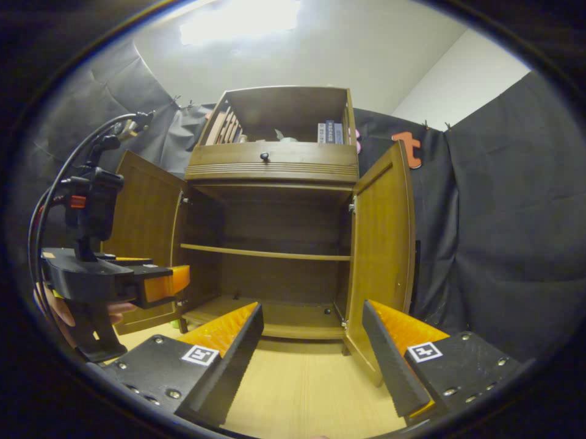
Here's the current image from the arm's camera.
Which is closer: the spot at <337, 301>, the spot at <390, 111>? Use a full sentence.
Depth-wise, of the spot at <337, 301> and the spot at <390, 111>, the nearer is the spot at <337, 301>.
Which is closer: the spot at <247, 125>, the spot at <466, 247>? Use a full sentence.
Depth-wise, of the spot at <247, 125> and the spot at <466, 247>, the nearer is the spot at <466, 247>.
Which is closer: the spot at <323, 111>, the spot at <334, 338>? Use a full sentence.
Depth-wise, of the spot at <323, 111> and the spot at <334, 338>, the nearer is the spot at <334, 338>.
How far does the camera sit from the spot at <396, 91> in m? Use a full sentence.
The spot at <396, 91> lies at roughly 1.540 m from the camera.
